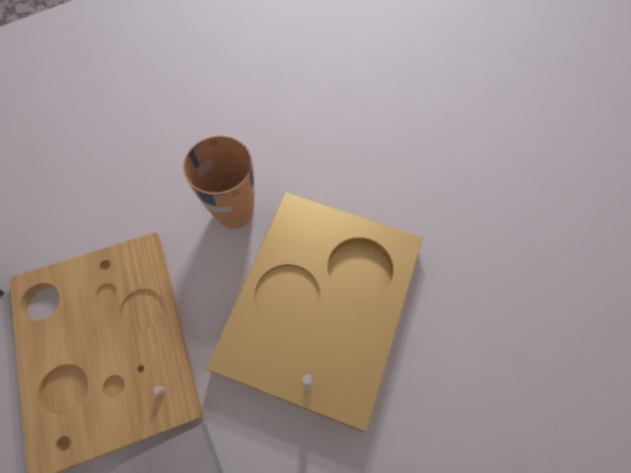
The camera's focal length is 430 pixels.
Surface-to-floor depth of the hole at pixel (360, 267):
1.2 cm
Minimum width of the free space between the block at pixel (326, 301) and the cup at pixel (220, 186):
2.0 cm
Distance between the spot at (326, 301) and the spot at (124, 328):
16.3 cm
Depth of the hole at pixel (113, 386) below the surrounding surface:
0.5 cm
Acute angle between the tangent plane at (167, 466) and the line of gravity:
90°
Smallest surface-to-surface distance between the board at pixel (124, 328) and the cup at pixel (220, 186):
5.1 cm
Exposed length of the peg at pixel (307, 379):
5.7 cm
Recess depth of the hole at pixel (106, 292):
0.3 cm
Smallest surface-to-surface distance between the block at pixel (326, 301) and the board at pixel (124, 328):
1.4 cm
